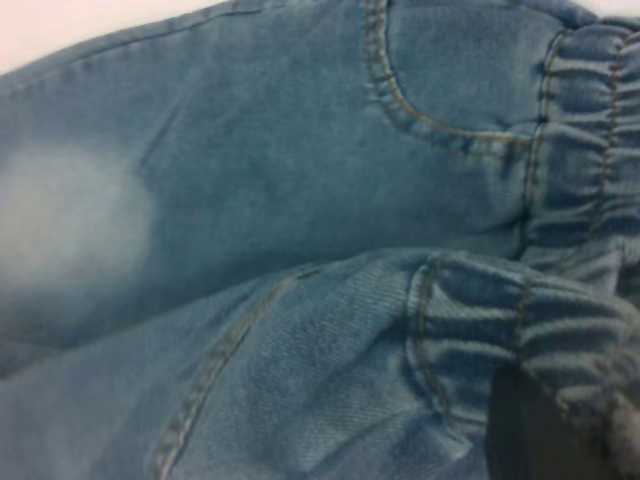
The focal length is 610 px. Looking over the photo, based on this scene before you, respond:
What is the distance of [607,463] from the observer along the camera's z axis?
108mm

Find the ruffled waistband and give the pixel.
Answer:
(560, 301)

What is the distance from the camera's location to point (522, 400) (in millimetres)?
108

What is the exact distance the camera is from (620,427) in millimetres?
104

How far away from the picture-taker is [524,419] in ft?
0.332
